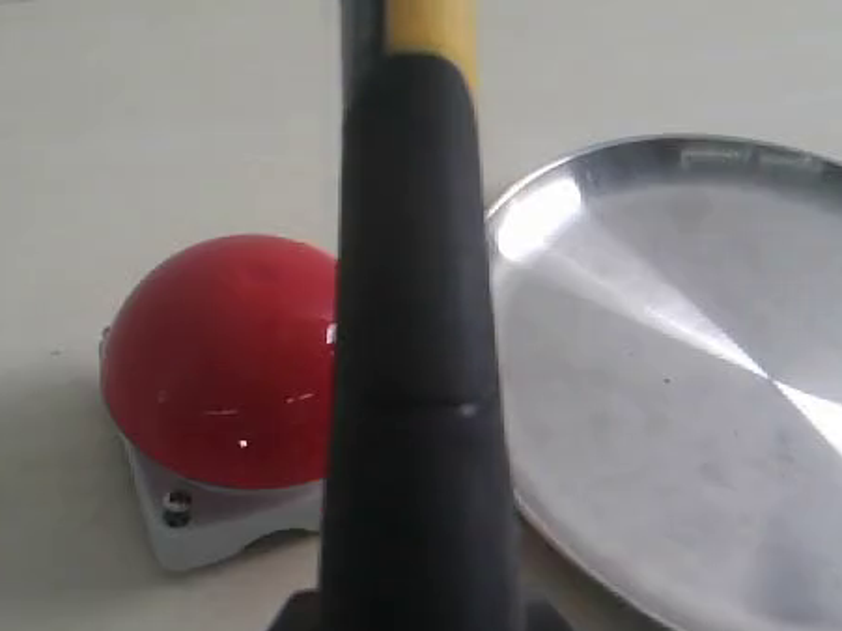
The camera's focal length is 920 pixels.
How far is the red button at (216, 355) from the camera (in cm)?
28.4
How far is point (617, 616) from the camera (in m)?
0.30
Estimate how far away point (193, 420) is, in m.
0.26
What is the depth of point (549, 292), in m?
0.38
